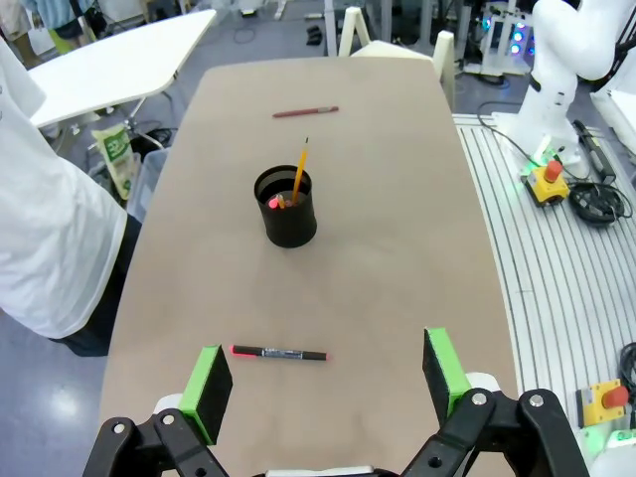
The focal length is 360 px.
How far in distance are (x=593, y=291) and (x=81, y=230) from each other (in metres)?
1.054

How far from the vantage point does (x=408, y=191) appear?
60.6 cm

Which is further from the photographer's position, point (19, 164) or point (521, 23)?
point (521, 23)

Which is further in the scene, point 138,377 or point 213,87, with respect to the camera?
point 213,87

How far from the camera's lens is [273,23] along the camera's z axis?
9.658ft

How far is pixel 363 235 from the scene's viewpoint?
22.24 inches

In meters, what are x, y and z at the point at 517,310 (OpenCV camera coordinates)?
(0.374, 0.122, 0.615)

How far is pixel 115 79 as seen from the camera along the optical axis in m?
0.932

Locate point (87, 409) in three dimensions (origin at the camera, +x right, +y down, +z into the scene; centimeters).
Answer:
(-107.9, 75.0, 129.0)

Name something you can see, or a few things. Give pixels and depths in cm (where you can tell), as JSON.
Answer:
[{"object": "pinkish-red pen", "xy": [305, 111], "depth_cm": 73.3}, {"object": "orange-yellow pencil", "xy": [299, 170], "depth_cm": 49.1}, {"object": "black mesh pen holder", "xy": [287, 209]}]

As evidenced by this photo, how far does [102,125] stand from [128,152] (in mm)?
989

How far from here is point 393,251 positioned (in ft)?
1.790

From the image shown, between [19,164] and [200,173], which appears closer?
[19,164]

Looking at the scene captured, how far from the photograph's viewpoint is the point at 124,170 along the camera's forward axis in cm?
176.9

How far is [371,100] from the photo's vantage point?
747mm

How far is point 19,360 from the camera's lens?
4.634 feet

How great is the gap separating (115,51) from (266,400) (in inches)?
53.31

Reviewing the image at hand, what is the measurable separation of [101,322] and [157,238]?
0.306 meters
